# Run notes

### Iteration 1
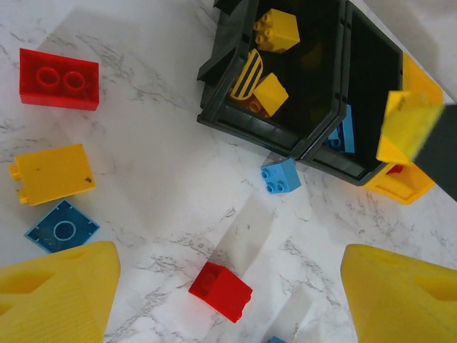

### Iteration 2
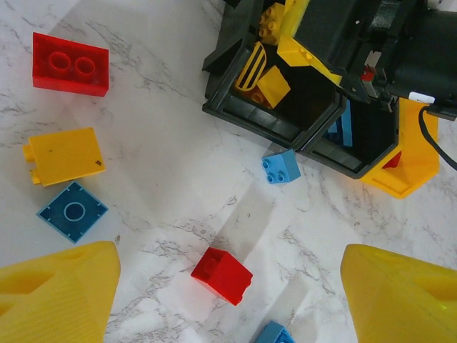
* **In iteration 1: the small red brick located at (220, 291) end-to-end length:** 4.9 centimetres

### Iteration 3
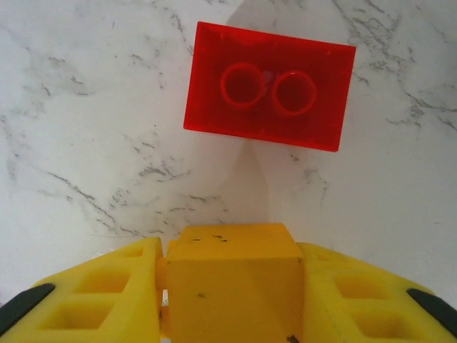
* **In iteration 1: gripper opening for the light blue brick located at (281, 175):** 3.6 centimetres
